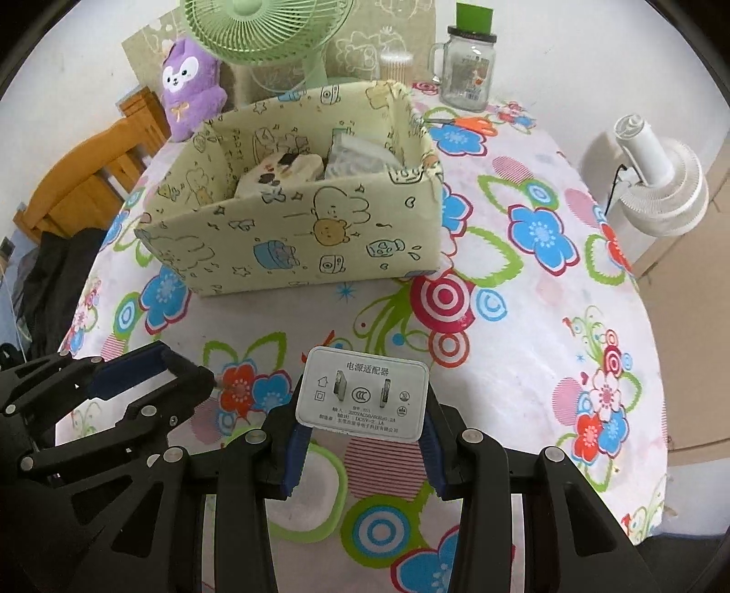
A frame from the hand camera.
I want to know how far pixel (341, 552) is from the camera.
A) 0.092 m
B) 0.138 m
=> B)
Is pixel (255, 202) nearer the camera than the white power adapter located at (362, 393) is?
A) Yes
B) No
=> B)
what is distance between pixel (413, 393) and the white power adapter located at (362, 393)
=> 0.016 m.
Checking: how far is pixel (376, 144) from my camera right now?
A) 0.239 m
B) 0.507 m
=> A)
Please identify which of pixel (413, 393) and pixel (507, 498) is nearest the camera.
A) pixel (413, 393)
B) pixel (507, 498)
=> B)
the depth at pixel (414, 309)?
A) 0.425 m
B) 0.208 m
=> B)
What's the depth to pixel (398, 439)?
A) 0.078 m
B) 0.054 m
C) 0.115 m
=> A)
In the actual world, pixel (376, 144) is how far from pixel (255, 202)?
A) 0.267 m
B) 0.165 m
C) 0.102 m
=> B)
